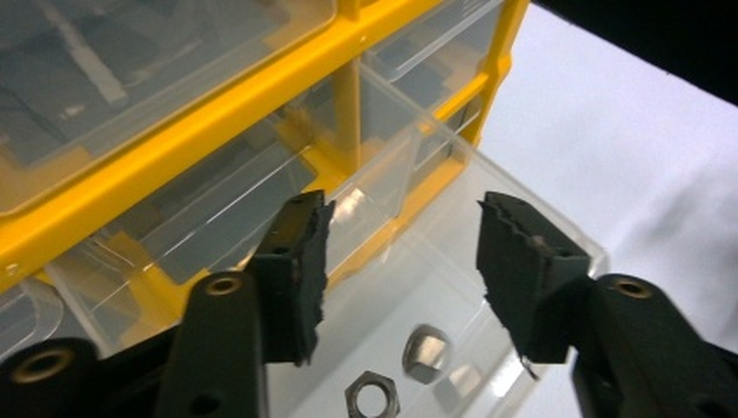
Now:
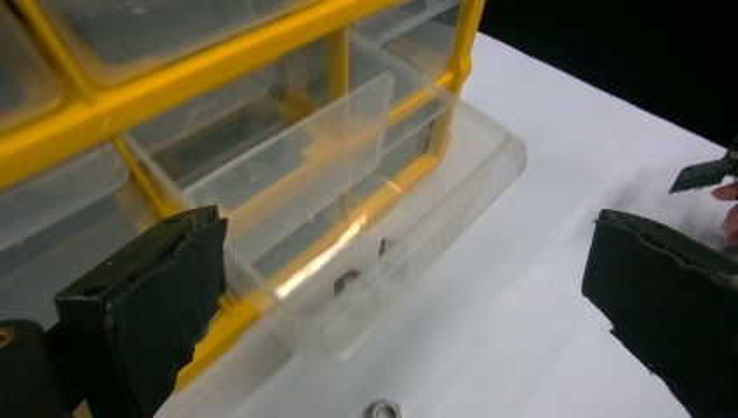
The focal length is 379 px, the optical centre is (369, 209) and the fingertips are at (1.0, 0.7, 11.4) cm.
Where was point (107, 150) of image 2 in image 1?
[21, 298]
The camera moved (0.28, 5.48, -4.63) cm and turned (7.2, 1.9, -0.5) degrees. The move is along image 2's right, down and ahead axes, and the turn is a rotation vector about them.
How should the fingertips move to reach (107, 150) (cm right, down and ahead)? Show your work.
Same point in image 1: (21, 298)
Lens distortion: small
Without the rotation = (21, 298) rotated by (-7.2, -1.9, 0.5) degrees = (-18, 351)
Shift in y = 351 - 150 = 201 px
Pixels from centre = 351 - 209 = 142 px
Depth = (focal length · move down - pixels from centre · move ahead) / shift = (379 · 5.48 - 142 · (-4.63)) / 201 = (2076.92 - (-657.46)) / 201 = 2734.38 / 201 = 13.6 cm
Right of the camera = (x - centre x) · depth / focal length = (107 - 369) · 13.6 / 379 = -9.4 cm
Down from the camera = (y - centre y) · depth / focal length = (150 - 209) · 13.6 / 379 = -2.1 cm
From the fingertips = (right, down, depth) - fingertips = (-9.4, -2.1, 13.6) - (1.0, 0.7, 11.4) = (-10.4, -2.8, 2.2) cm
If I closed now, would that point be between the fingertips? no
